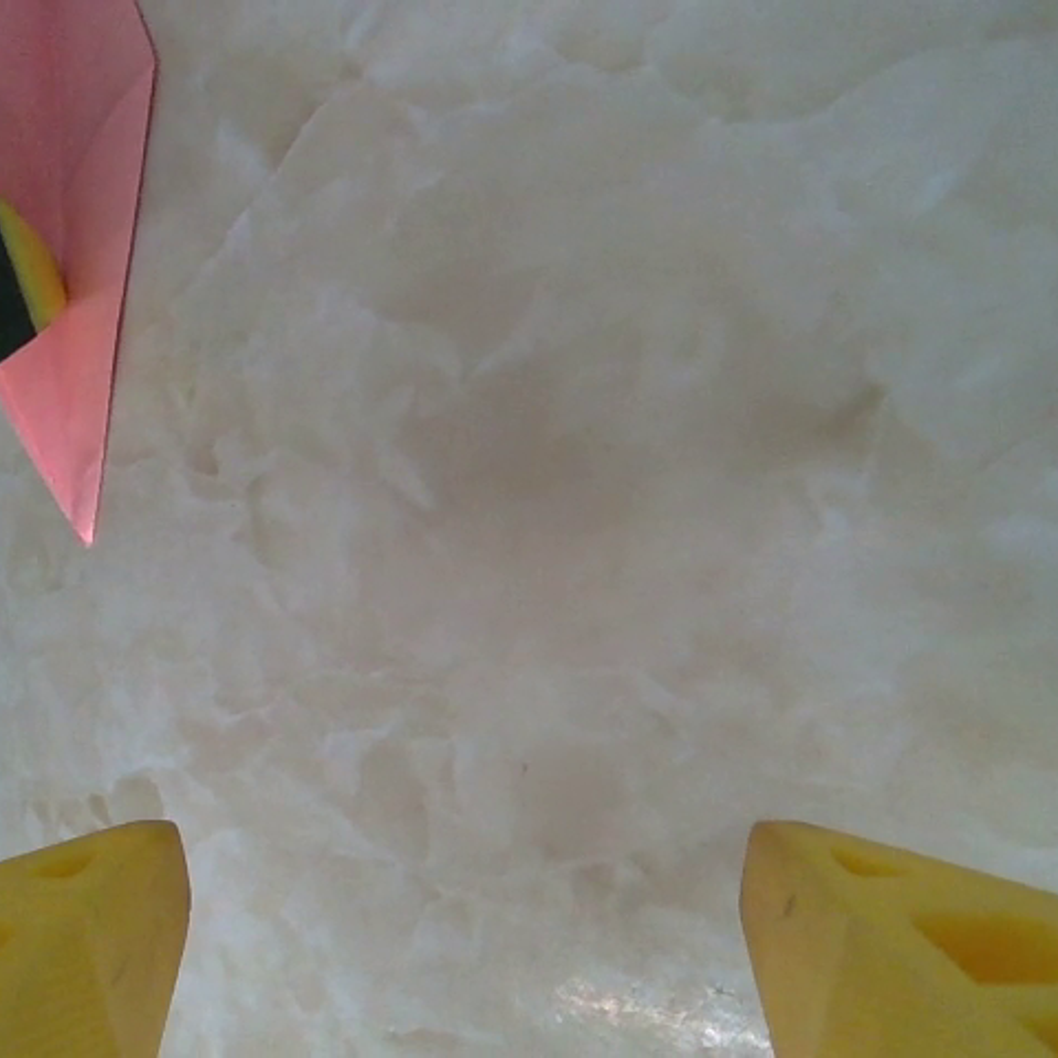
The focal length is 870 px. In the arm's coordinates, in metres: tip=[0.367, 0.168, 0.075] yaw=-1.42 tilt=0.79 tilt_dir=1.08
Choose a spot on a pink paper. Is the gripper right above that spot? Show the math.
Pink paper: pixel (7, 98)
Where the gripper would land: (707, 747)
Gap right in the image ≈ -0.223 m
Gap up in the image ≈ 0.174 m
Image right, in the arm's axes = (cos(yaw), sin(yaw)) = (cos(-1.42), sin(-1.42)) = (0.150, -0.989)
Image up, in the arm's axes = (-sin(yaw), cos(yaw)) = (0.989, 0.150)
Move = gap right * image right + gap up * image up = -0.223 * (0.150, -0.989) + 0.174 * (0.989, 0.150) = (0.139, 0.247) m
Goal = tip + move = (0.367, 0.168) + (0.139, 0.247) = (0.506, 0.415) m
Distance to move = sqrt(0.139^2 + 0.247^2) = 0.283 m
Lined up (within 0.02 m)? 0.283 >= 0.02, so no
